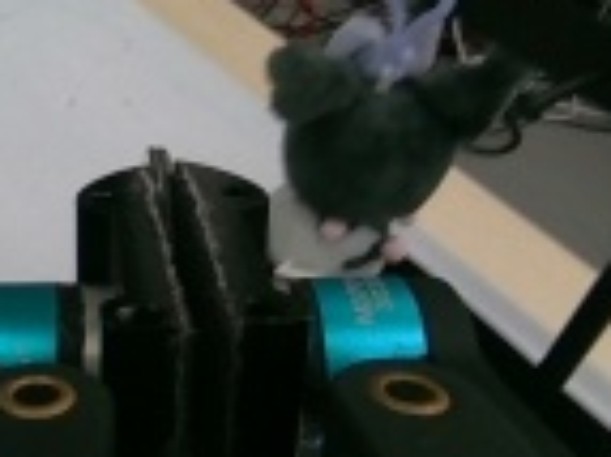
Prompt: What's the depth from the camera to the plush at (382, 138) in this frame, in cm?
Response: 35.0

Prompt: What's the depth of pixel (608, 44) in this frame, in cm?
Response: 29.4

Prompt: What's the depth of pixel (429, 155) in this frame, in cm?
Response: 36.0

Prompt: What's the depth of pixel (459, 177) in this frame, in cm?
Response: 55.3

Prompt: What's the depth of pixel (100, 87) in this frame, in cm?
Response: 52.7

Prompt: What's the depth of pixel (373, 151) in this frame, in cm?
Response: 35.0

